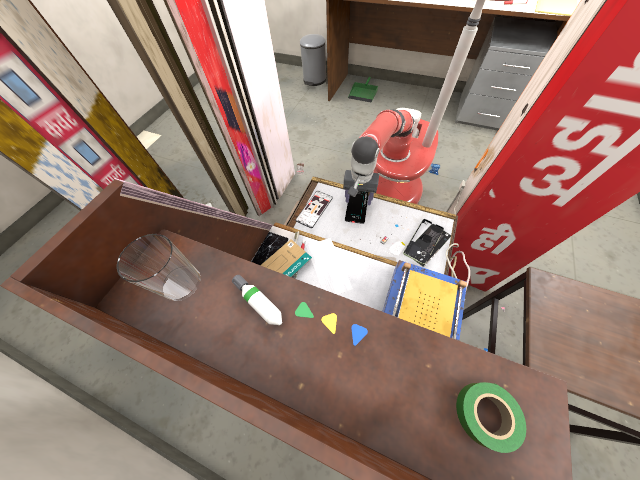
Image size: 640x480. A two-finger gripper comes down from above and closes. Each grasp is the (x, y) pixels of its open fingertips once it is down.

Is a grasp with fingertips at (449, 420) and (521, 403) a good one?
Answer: Yes

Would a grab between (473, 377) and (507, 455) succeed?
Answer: Yes

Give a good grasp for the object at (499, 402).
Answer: [[480, 372], [494, 462]]

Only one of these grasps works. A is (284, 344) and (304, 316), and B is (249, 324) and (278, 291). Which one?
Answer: B

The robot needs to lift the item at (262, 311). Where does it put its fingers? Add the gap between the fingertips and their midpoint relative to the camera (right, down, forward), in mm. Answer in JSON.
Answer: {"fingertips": [[246, 313], [269, 289]], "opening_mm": 45, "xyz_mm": [-88, 88, 363]}

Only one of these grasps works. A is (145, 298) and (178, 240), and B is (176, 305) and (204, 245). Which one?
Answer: A

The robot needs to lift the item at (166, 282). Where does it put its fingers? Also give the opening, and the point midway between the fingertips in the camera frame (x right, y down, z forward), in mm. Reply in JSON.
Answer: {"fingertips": [[131, 294], [184, 241]], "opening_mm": 88, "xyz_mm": [-212, 36, 335]}

